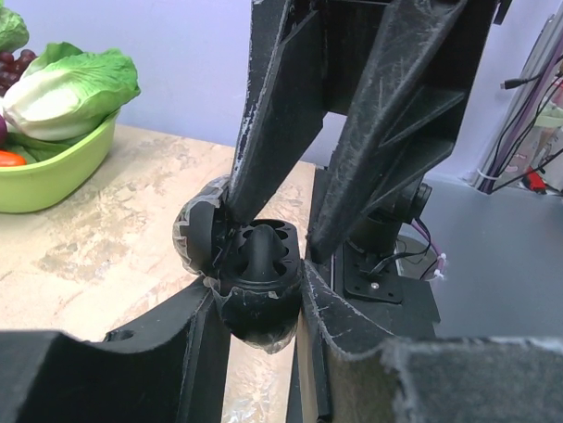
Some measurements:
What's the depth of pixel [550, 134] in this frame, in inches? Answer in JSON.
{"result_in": 27.1}

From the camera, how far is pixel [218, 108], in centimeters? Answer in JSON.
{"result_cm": 71.6}

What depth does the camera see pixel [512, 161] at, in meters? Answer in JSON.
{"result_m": 0.687}

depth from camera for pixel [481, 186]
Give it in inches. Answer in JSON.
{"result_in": 27.7}

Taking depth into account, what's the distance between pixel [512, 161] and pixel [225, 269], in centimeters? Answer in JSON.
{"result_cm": 74.6}

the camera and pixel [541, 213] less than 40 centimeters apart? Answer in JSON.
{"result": false}

